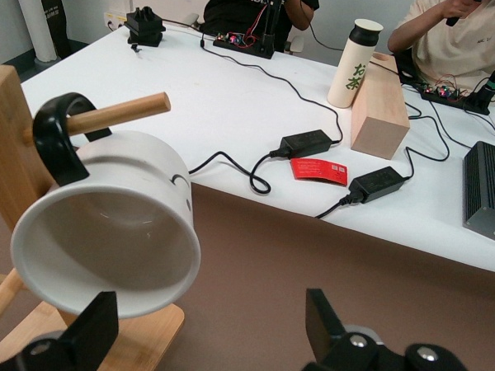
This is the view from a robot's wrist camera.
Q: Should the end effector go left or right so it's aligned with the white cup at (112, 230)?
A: left
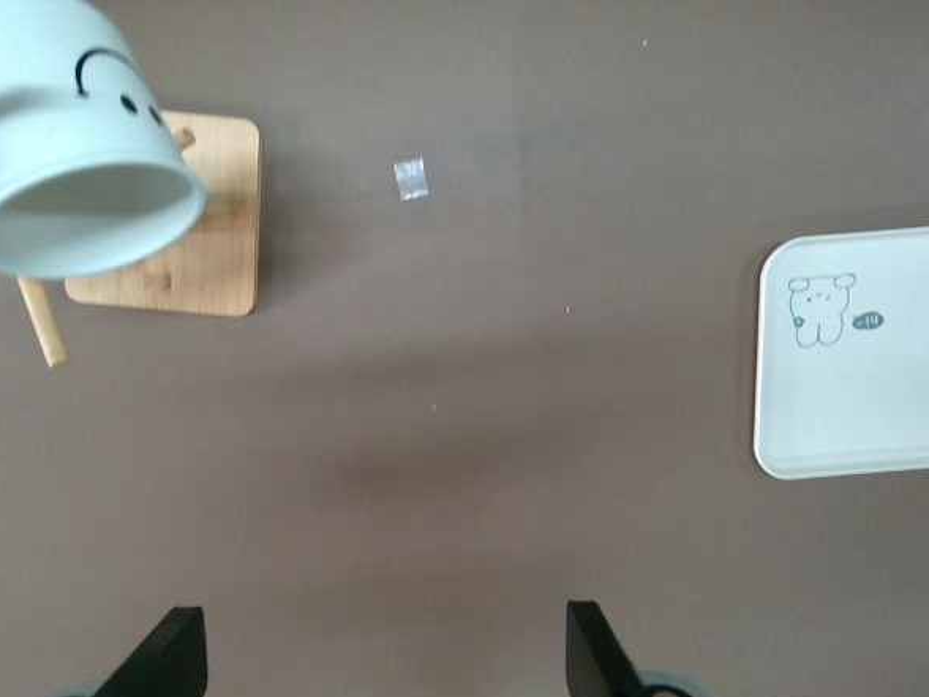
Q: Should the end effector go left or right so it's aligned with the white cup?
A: left
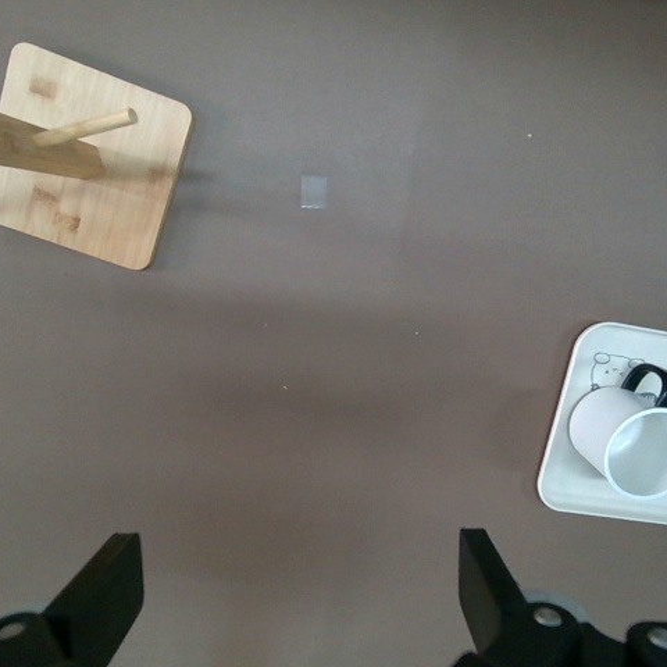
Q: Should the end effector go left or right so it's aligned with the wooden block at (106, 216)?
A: left
